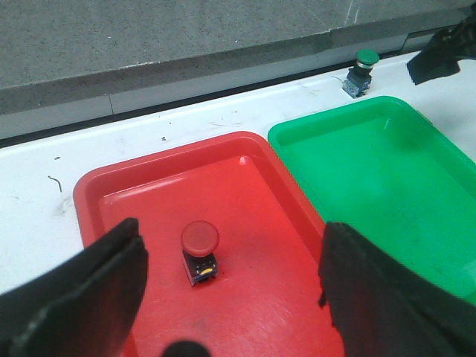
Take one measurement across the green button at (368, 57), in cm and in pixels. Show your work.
Real size ~ 3.5 cm
Edge pixels: (357, 57), (378, 57)
Size in pixels = 378 - 357 = 21 px
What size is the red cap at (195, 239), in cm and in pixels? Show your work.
Real size ~ 3.6 cm
Edge pixels: (181, 239), (219, 239)
Size in pixels = 219 - 181 = 38 px
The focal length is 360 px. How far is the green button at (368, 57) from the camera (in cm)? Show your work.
Depth = focal length * real size / size in pixels = 360 * 3.5 / 21 = 60.0 cm
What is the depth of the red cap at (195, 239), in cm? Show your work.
Depth = focal length * real size / size in pixels = 360 * 3.6 / 38 = 34.1 cm
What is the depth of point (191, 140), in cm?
55.1
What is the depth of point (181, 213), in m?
0.460
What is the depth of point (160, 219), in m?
0.452
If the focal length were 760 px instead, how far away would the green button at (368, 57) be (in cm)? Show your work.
Depth = focal length * real size / size in pixels = 760 * 3.5 / 21 = 126.7 cm
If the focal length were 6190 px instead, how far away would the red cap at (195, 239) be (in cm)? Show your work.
Depth = focal length * real size / size in pixels = 6190 * 3.6 / 38 = 586.4 cm
